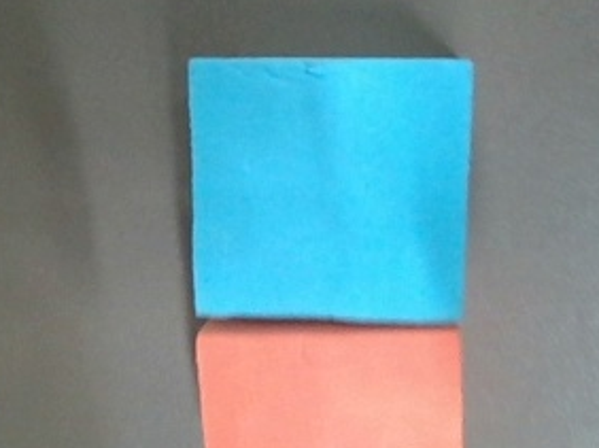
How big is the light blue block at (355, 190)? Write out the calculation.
Physical span ≈ 6.0 cm
Endpoints: (195, 189), (467, 191)
Span in pixels = √((467 - 195)² + (191 - 189)²) = 272 px
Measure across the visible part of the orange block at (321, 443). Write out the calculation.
Physical span ≈ 6.1 cm
Endpoints: (206, 446), (461, 440)
Span in pixels = √((461 - 206)² + (446 - 440)²) = 255 px
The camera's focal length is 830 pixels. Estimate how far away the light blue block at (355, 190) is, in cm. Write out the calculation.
Depth = focal length · physical span / span in pixels = 830 · 6.0 / 272 = 18.3 cm
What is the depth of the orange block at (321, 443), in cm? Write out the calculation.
Depth = focal length · physical span / span in pixels = 830 · 6.1 / 255 = 19.9 cm
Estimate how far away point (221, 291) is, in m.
0.188
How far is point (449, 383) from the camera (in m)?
0.191
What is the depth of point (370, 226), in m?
0.182
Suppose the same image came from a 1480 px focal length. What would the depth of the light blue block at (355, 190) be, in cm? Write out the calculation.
Depth = focal length · physical span / span in pixels = 1480 · 6.0 / 272 = 32.6 cm
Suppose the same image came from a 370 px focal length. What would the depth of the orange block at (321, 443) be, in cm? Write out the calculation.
Depth = focal length · physical span / span in pixels = 370 · 6.1 / 255 = 8.9 cm
